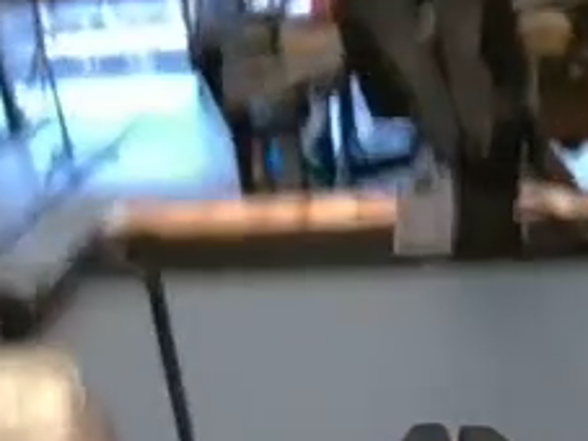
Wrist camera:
> I need to know which is nearer the camera, point x=537, y=343 or point x=146, y=216. Tell me briefly.
Point x=537, y=343 is nearer the lens.
> How big is the depth gap between point x=376, y=252 and point x=524, y=71? Tell me briefly.
428 millimeters behind.
> What's the distance from my viewpoint to point x=521, y=281? Tell me briefly.
701 millimeters.
> What's the depth to point x=84, y=258? Tell me briefly.
The camera is 801 millimeters from point x=84, y=258.
> Determine whether point x=294, y=63 is located at a distance greater than 200 millimeters from the camera. Reply YES or NO.
YES
> Point x=537, y=343 from point x=294, y=63, distance? Tell me briefly.
Roughly 347 millimeters in a straight line.
